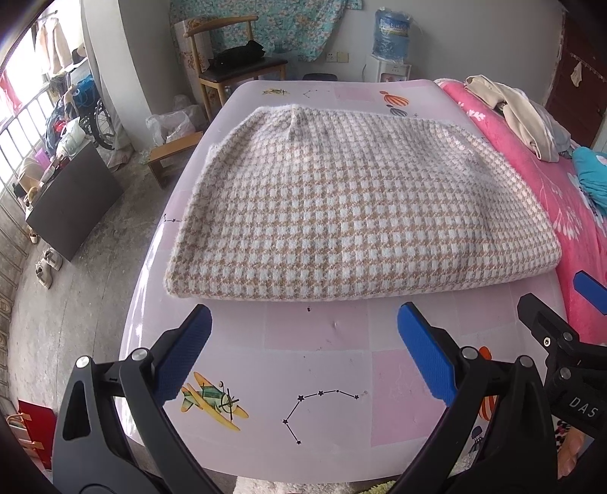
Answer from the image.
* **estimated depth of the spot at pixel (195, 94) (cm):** 130.4
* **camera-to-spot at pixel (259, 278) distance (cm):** 19.1
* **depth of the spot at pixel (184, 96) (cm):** 123.7
